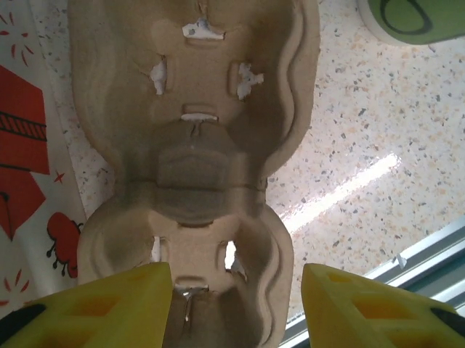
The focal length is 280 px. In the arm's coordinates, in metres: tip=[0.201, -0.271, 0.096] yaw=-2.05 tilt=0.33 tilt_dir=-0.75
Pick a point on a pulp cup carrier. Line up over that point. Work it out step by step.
Pulp cup carrier: pixel (196, 145)
Where the gripper would land: (224, 207)
Offset right in the picture ≈ -0.015 m
Offset up in the picture ≈ 0.041 m
Picture right, in the arm's axes = (cos(yaw), sin(yaw)) = (cos(-2.05), sin(-2.05)) = (-0.461, -0.887)
Picture up, in the arm's axes = (-sin(yaw), cos(yaw)) = (0.887, -0.461)
Move = offset right × picture right + offset up × picture up = -0.015 × (-0.461, -0.887) + 0.041 × (0.887, -0.461) = (0.043, -0.006) m
Target = tip + move = (0.201, -0.271) + (0.043, -0.006) = (0.244, -0.277) m
Length of the move = √(0.043² + (-0.006)²) = 0.043 m
Lined up before the move (within 0.02 m)? 0.043 ≥ 0.02, so no
